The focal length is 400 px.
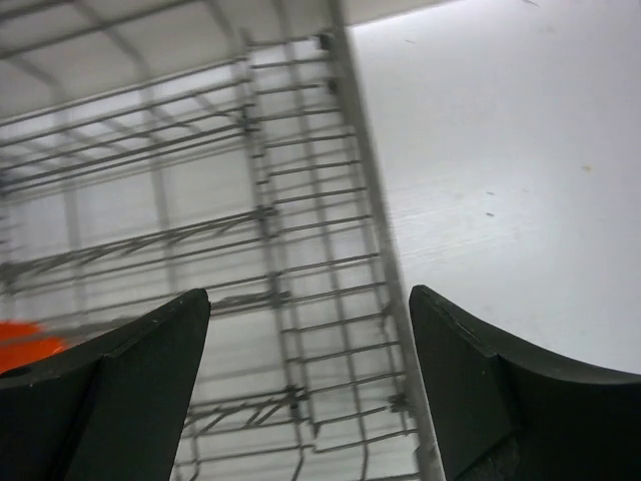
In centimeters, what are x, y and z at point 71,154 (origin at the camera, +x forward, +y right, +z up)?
(47.9, -30.7, 10.8)

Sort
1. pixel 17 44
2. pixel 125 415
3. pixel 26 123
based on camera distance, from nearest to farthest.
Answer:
1. pixel 125 415
2. pixel 17 44
3. pixel 26 123

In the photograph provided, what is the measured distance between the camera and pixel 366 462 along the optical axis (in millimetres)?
407

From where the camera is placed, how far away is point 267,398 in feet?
1.40

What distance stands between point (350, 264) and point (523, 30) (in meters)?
0.32

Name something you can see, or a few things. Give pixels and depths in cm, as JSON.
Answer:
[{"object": "orange plate", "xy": [22, 353], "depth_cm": 37.8}, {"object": "dish rack", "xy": [271, 241], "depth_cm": 43.6}]

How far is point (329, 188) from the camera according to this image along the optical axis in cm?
43.3

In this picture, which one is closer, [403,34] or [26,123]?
[403,34]

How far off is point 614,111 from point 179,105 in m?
0.47

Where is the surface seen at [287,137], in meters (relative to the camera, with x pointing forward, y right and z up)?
(0.443, -0.039, 0.118)

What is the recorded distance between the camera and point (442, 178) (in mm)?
421

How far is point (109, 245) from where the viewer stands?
46.1 centimetres

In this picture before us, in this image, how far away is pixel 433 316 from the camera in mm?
117

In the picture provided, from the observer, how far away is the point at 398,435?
1.326 ft

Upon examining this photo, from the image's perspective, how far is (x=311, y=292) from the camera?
42.6 centimetres

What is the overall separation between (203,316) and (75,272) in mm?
407

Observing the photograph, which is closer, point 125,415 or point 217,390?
point 125,415

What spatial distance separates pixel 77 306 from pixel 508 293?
0.48 metres
